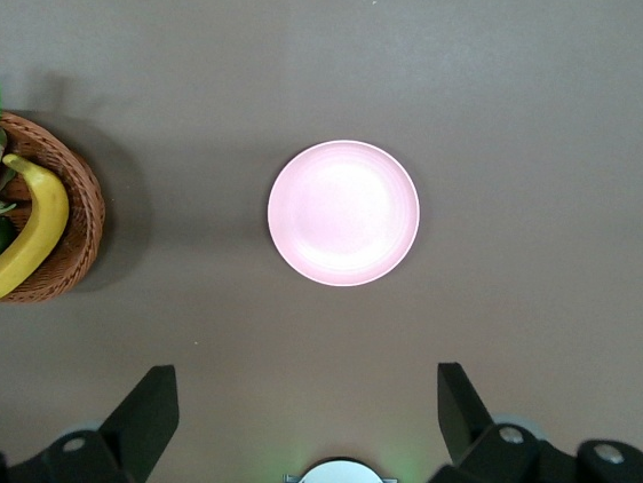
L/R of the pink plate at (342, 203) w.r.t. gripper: Right.
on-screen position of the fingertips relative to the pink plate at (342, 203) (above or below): Below.
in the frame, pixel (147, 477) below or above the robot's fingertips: Below.
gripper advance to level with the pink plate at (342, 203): 42 cm.
